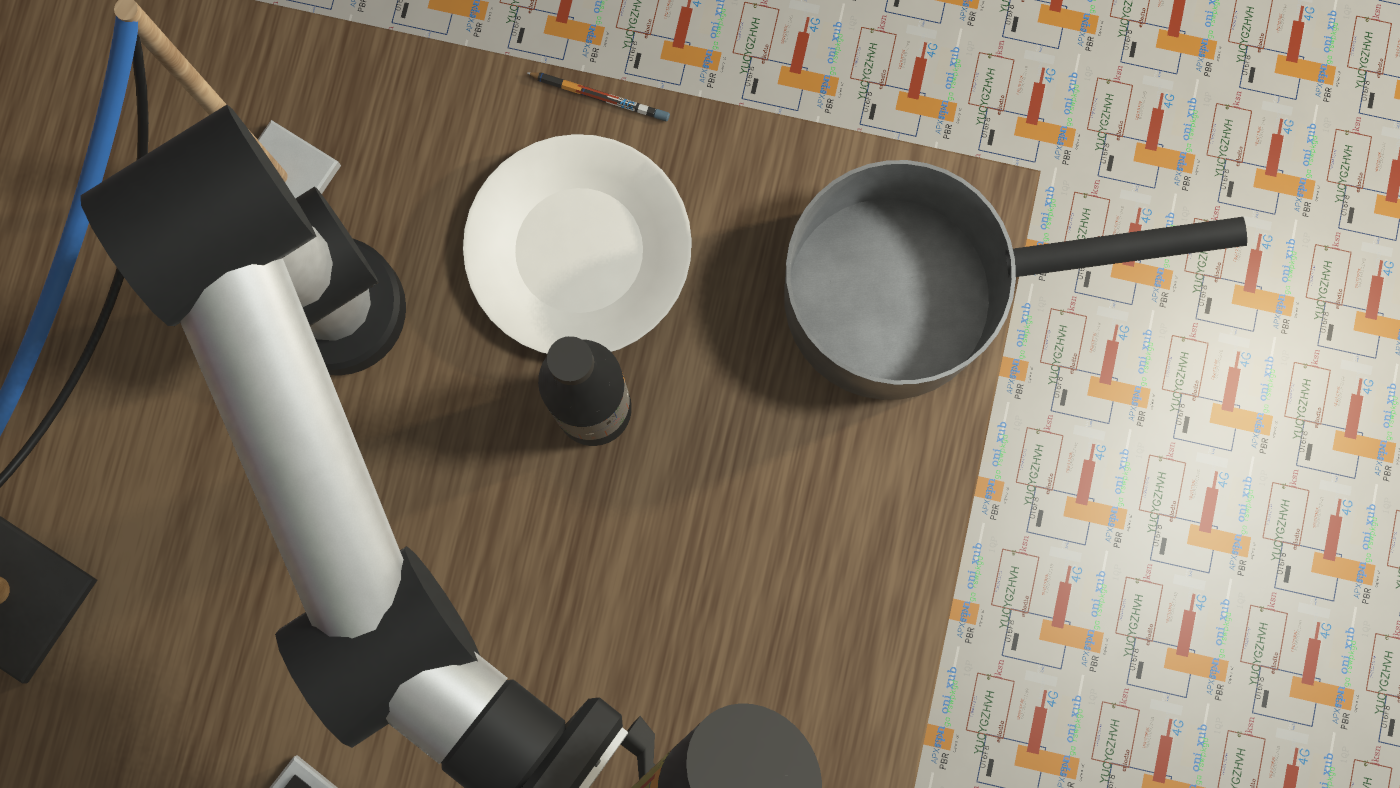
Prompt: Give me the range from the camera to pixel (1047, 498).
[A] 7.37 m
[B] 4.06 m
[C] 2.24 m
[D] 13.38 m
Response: [C]

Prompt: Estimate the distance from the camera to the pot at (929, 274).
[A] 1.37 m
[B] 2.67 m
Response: [A]

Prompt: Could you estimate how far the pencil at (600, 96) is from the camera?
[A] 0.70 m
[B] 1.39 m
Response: [B]

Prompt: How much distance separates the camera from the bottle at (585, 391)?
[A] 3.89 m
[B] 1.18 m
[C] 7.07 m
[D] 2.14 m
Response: [B]

